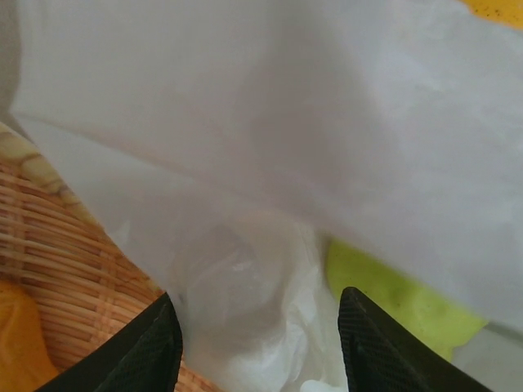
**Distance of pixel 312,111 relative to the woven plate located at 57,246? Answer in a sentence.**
The 3D distance between the woven plate located at 57,246 and pixel 312,111 comes to 0.121 m.

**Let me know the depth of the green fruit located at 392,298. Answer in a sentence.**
The depth of the green fruit located at 392,298 is 0.115 m.

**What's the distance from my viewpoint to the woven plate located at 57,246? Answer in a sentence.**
The woven plate located at 57,246 is at a depth of 0.119 m.

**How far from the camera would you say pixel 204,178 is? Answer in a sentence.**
The distance between the lens and pixel 204,178 is 0.136 m.

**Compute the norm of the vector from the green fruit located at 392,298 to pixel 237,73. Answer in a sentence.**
In the real scene, the green fruit located at 392,298 and pixel 237,73 are separated by 0.113 m, point to point.

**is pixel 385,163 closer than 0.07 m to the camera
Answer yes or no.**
no

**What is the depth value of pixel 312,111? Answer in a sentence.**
In camera coordinates, pixel 312,111 has a depth of 0.150 m.

